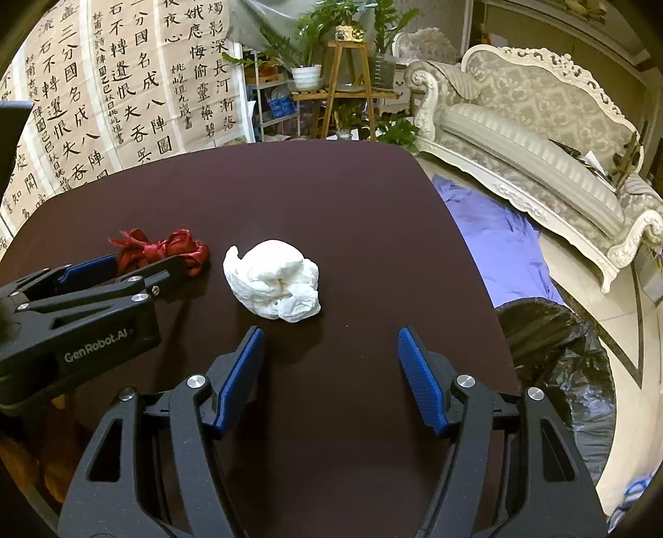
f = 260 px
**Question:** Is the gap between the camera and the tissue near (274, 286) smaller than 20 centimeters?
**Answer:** yep

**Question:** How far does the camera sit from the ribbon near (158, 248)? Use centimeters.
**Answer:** 13.5

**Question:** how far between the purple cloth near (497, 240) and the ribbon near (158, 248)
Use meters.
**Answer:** 1.316

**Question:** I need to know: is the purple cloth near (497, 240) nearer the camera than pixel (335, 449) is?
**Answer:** nope

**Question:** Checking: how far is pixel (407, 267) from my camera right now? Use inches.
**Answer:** 6.3

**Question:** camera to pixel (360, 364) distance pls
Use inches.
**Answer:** 4.7

